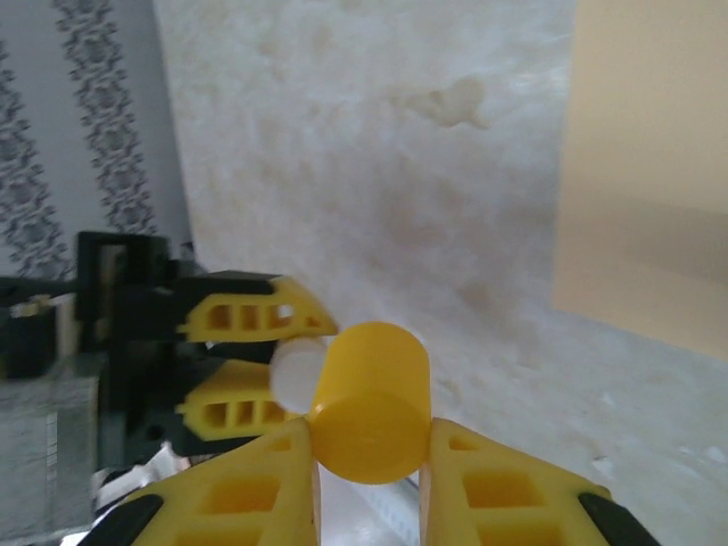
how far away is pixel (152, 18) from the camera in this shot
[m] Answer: 0.641 m
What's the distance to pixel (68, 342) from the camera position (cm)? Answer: 16.2 cm
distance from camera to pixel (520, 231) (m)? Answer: 0.241 m
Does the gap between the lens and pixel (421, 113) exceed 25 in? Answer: no
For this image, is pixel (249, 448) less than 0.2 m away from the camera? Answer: yes
